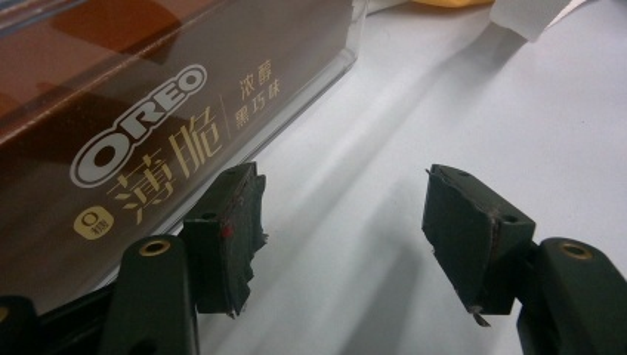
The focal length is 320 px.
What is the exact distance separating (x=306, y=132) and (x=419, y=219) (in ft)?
0.194

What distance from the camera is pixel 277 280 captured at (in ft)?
0.347

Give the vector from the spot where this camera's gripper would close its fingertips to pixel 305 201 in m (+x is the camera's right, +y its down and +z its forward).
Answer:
(-0.013, 0.002, 0.009)

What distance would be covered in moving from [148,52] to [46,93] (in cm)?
2.1

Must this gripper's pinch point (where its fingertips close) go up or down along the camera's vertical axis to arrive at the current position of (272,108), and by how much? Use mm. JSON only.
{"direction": "up", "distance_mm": 35}

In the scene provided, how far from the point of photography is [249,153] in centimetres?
12.8

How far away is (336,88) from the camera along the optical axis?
0.514ft

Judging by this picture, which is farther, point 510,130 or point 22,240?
point 510,130

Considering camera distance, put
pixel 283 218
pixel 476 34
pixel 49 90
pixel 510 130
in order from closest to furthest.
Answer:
pixel 49 90, pixel 283 218, pixel 510 130, pixel 476 34

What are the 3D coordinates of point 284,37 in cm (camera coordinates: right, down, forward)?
(-1.0, -4.8, 11.0)

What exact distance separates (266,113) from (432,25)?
126 mm

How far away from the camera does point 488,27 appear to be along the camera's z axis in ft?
0.625

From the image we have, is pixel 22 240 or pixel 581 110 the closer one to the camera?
pixel 22 240

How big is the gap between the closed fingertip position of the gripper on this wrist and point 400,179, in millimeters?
31

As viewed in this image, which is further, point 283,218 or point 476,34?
point 476,34

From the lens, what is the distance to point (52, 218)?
7.0 cm

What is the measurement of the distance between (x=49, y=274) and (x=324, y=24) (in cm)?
12.1

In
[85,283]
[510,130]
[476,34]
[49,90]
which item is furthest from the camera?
[476,34]

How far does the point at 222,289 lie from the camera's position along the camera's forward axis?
2.67 inches

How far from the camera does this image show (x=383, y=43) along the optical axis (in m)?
0.177

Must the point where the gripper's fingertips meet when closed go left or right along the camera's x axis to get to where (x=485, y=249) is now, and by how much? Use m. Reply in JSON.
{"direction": "right", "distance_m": 0.026}

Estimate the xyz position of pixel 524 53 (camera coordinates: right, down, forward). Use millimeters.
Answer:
(119, -70, 180)

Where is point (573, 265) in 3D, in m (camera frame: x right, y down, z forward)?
(0.046, 0.015, 0.056)

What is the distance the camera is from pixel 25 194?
0.207 feet

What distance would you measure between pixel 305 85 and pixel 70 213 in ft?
0.326

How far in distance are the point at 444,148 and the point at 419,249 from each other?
5.0 centimetres

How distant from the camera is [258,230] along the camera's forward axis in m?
0.094
